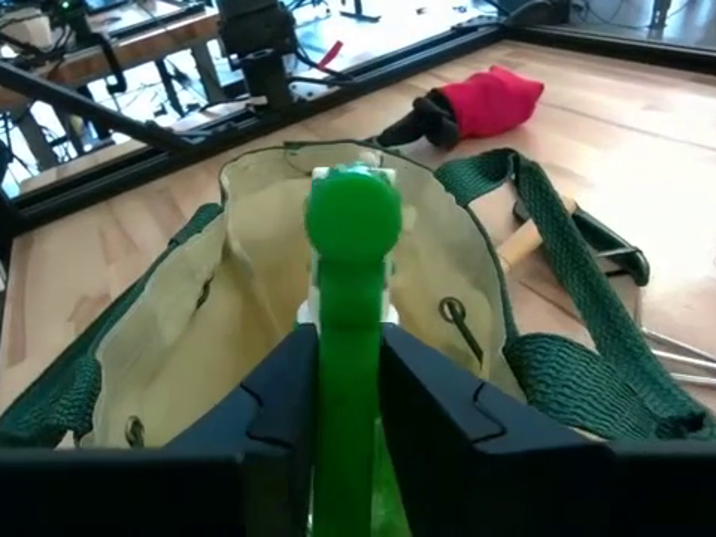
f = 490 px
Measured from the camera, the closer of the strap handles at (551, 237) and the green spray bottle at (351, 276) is the green spray bottle.
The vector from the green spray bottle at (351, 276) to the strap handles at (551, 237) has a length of 0.134 metres.
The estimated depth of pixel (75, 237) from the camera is 0.496 metres.
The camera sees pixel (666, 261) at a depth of 0.337 metres.
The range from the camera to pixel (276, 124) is 0.618 metres.
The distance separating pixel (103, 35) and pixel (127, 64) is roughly 0.106 metres.
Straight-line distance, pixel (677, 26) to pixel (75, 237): 3.522 metres.
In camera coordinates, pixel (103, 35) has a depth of 1.328 metres.
